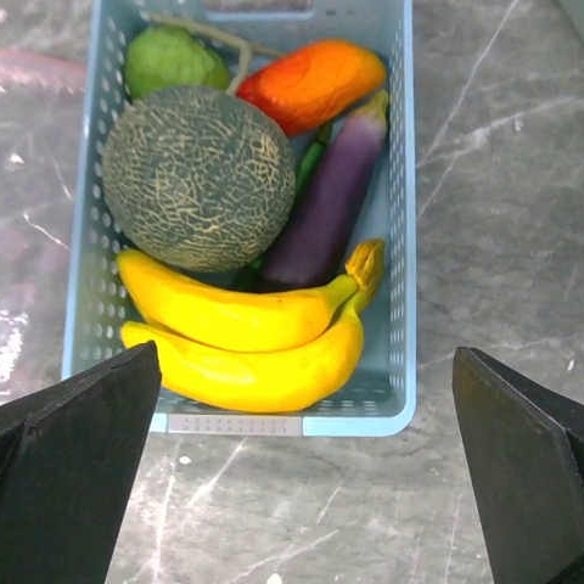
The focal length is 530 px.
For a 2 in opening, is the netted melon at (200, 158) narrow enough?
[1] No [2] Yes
[1] No
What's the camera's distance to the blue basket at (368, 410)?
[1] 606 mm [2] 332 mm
[2] 332 mm
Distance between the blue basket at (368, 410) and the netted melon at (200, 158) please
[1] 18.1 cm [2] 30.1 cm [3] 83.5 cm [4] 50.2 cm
[1] 18.1 cm
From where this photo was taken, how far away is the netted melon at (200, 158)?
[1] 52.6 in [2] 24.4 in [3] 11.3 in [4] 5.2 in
[3] 11.3 in
